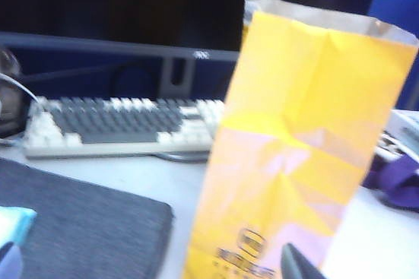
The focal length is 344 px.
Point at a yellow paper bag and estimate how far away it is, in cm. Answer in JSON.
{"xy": [297, 147], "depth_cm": 22.6}
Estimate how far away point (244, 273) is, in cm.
26.6
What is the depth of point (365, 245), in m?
0.452
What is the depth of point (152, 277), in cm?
34.1
